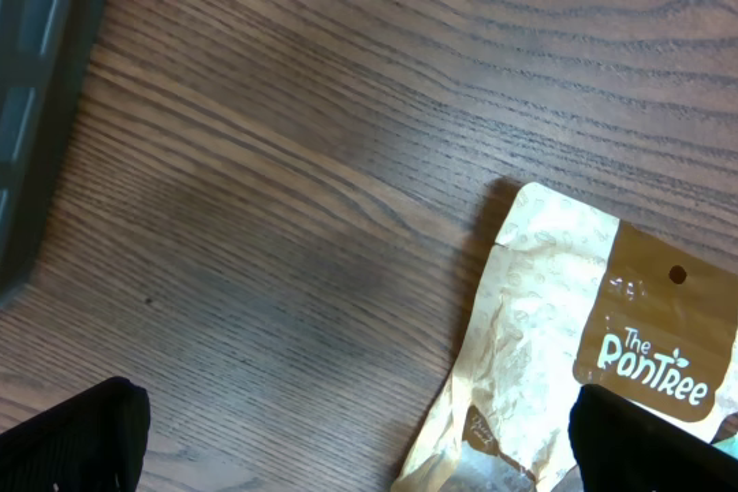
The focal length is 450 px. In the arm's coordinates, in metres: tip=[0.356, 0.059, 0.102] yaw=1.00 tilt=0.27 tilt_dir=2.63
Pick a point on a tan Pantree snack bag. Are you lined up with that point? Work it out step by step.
Tan Pantree snack bag: at (608, 312)
Where the gripper would land: (356, 275)
Error right in the image ≈ 0.099 m
Error up in the image ≈ -0.005 m
Image right, in the arm's axes = (cos(yaw), sin(yaw)) = (cos(1.00), sin(1.00)) = (0.540, 0.841)
Image up, in the arm's axes = (-sin(yaw), cos(yaw)) = (-0.841, 0.540)
Move = error right · image right + error up · image up = 0.099 · (0.540, 0.841) + (-0.005) · (-0.841, 0.540) = (0.058, 0.081) m
Target = tip + move = (0.356, 0.059) + (0.058, 0.081) = (0.414, 0.140) m
Distance to move = √(0.058² + 0.081²) = 0.100 m
Lined up (within 0.02 m)? 0.100 ≥ 0.02, so no
